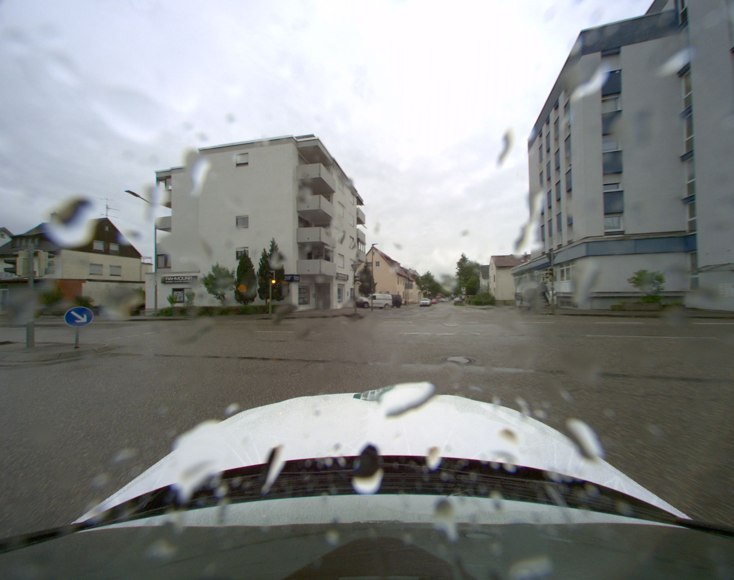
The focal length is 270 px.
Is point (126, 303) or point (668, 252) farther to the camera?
point (126, 303)

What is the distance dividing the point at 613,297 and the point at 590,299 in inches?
52.0

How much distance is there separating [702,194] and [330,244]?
25296 mm

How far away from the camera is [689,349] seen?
6212 millimetres

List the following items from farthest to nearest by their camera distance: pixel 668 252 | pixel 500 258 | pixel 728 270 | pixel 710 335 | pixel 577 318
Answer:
pixel 500 258
pixel 668 252
pixel 728 270
pixel 577 318
pixel 710 335

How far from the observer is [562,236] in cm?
2455

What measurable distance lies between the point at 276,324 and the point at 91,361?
7240 millimetres

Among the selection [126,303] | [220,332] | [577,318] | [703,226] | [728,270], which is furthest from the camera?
[126,303]

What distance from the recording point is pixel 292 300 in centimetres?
2297

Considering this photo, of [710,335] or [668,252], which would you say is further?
[668,252]

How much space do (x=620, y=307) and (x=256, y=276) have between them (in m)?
24.0

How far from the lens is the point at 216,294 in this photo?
70.0ft

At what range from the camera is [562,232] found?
24.5 meters

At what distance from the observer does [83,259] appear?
2995 centimetres

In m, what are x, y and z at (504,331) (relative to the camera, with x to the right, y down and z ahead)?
(4.50, 1.46, 9.38)

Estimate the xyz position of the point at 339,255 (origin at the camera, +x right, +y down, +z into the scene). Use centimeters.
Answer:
(-345, -334, 2862)

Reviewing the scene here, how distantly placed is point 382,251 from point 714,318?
5063 centimetres

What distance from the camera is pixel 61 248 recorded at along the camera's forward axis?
1104 inches

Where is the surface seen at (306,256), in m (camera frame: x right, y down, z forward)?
(-6.15, -2.94, 25.61)

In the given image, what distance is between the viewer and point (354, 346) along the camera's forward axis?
7.68 m

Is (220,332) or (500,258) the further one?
(500,258)

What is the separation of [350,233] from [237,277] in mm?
15634

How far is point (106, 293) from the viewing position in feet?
96.4
